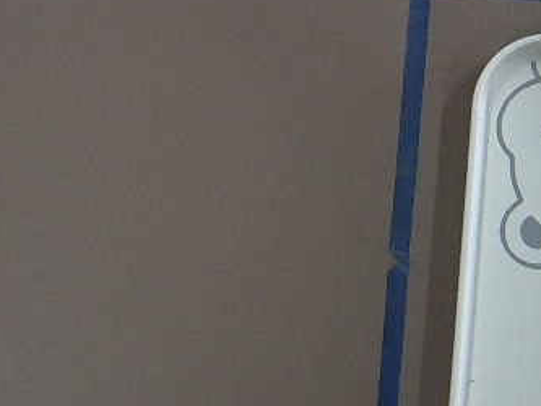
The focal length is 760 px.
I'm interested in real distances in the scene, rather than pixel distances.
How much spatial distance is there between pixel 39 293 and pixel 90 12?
0.14m

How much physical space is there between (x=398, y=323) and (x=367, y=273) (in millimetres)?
28

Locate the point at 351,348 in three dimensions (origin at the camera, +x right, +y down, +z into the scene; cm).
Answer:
(3.9, 7.0, 37.3)

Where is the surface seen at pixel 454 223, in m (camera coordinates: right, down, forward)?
(0.089, 0.010, 0.368)

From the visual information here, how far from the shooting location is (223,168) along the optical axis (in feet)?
1.21

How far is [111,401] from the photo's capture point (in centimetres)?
37.7

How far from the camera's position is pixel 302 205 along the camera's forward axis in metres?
0.37

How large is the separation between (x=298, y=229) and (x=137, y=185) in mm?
82

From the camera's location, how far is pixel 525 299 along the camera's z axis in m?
0.37

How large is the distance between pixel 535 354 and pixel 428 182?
96 mm

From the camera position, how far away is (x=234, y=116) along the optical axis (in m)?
0.37

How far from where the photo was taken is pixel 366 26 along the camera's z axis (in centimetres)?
36.3

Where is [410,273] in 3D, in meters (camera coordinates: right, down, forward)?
(0.067, 0.034, 0.370)

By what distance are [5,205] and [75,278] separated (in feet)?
0.16

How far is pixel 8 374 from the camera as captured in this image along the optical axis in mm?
376

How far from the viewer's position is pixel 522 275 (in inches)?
14.45

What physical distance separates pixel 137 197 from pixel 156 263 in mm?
34

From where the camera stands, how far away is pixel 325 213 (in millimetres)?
369
